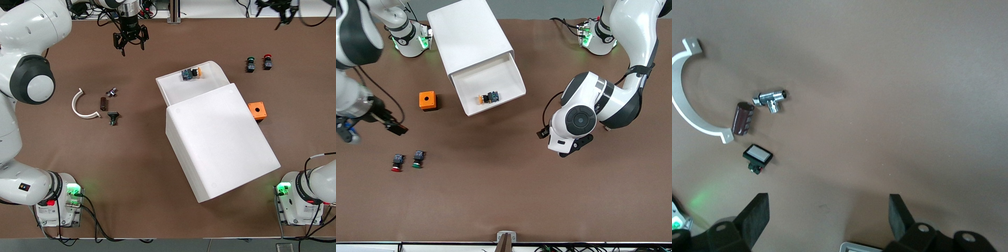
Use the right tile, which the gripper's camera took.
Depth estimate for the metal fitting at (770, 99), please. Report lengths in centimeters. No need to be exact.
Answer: 35 cm
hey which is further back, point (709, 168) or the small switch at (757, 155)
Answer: point (709, 168)
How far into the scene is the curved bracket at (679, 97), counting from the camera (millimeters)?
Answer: 403 mm
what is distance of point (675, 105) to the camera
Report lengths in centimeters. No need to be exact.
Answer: 40 cm
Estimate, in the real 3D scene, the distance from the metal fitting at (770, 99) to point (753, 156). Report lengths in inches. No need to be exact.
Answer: 5 in
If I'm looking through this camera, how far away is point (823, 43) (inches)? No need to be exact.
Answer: 13 in
